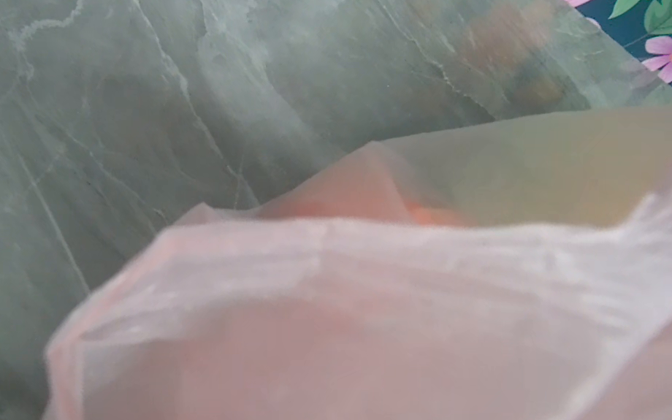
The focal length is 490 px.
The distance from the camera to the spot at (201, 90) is 19.7 centimetres.
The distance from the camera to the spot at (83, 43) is 17.2 centimetres.
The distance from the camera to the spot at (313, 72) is 24.2 centimetres.
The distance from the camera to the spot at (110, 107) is 16.9 centimetres.
